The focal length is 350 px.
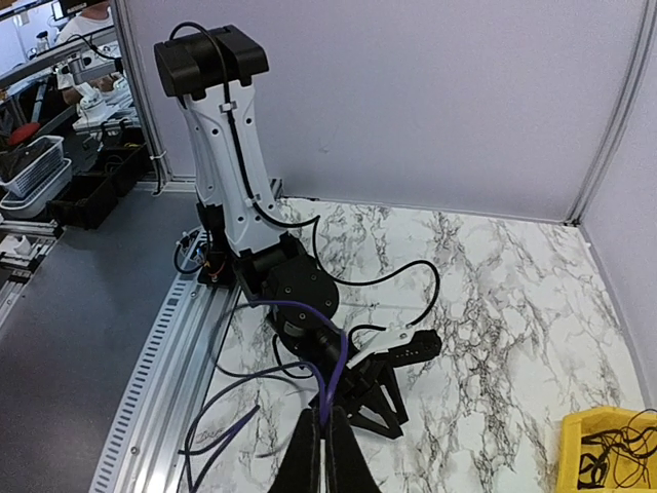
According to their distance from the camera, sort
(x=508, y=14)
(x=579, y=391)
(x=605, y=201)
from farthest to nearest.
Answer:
1. (x=605, y=201)
2. (x=508, y=14)
3. (x=579, y=391)

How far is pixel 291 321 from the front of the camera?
0.30 m

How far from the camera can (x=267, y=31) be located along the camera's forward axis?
1.827ft

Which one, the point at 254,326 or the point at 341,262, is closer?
the point at 254,326

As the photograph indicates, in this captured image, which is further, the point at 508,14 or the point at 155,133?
the point at 155,133

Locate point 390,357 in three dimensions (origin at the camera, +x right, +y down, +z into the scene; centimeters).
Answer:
(7.0, 11.4, 33.7)

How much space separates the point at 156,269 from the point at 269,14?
507mm

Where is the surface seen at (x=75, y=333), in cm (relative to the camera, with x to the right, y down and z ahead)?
(-43.0, 15.7, 50.7)

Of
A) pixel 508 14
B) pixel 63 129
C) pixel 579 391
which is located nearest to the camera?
pixel 579 391

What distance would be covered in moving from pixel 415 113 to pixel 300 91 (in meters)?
0.23

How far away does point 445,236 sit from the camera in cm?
65.8

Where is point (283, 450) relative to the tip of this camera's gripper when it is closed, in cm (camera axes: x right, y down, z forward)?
(-4.7, 20.7, 29.8)

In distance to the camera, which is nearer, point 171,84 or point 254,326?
point 171,84

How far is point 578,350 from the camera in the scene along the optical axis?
462 millimetres

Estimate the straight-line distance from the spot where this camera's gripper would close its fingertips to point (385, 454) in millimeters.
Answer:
369

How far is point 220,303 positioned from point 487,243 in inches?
19.95

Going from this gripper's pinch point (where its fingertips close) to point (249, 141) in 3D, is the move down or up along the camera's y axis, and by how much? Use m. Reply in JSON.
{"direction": "up", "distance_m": 0.148}

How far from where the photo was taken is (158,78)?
0.64 metres

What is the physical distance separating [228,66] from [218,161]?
0.09 meters

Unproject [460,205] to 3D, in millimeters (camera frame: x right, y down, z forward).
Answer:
(323, -87, 771)

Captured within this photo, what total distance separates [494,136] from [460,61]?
0.575 feet

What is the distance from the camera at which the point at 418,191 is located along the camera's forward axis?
2.500 ft

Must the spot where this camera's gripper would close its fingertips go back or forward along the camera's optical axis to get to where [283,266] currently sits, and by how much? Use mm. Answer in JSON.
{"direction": "forward", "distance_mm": 229}

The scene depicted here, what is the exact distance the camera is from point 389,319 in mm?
531

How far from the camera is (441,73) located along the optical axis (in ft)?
1.88

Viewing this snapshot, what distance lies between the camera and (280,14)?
1.749 ft

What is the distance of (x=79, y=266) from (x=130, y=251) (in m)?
0.12
